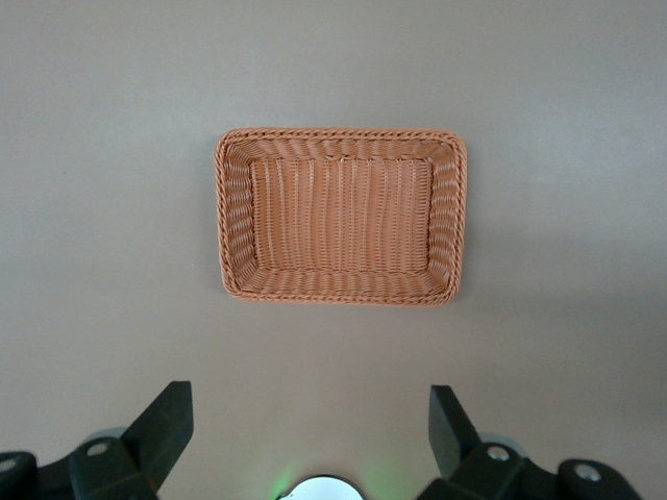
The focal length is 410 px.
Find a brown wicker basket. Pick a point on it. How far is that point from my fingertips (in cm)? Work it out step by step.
Where the fingertips would meet: at (311, 407), depth ≈ 16.4 cm
Brown wicker basket: at (348, 216), depth ≈ 62.5 cm
Forward = object depth - fingertip depth = 62.5 - 16.4 = 46.1 cm
Right of the fingertips ≈ 2.9 cm
Down from the fingertips ≈ -12.1 cm
Total distance = √(forward² + right² + down²) = √(46.1² + 2.9² + (-12.1)²) = 47.7 cm
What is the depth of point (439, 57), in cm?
57.6
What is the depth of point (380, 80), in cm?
58.6
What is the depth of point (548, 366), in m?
0.655
